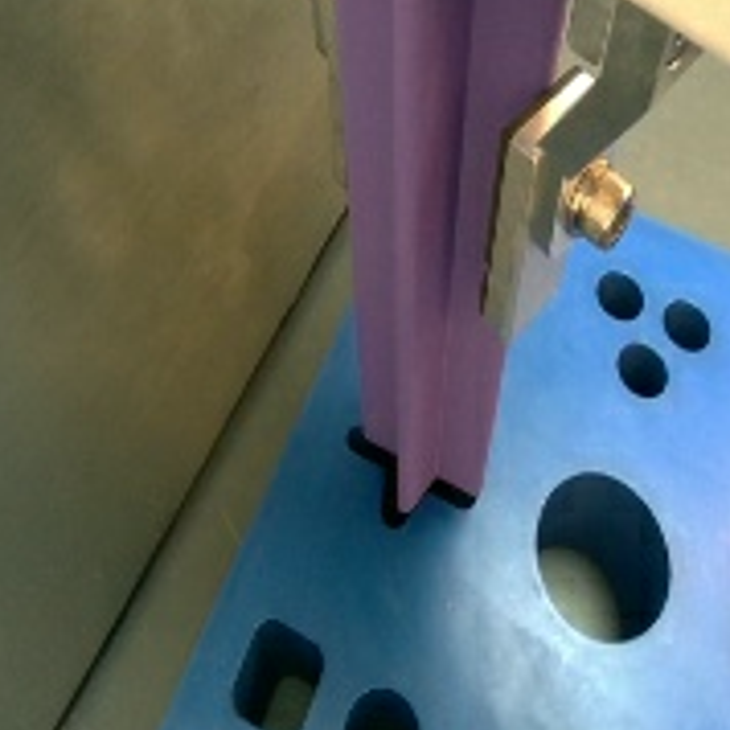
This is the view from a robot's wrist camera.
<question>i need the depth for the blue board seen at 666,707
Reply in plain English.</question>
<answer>Estimated at 7.4 inches.</answer>
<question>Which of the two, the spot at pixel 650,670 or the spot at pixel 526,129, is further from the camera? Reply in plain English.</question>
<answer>The spot at pixel 650,670 is deeper.</answer>
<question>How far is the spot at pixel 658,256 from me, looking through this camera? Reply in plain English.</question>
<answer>10.2 inches, roughly.</answer>
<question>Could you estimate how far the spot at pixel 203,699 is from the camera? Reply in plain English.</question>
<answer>That's 7.6 inches.</answer>
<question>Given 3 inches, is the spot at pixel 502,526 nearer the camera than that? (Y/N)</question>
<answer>N</answer>
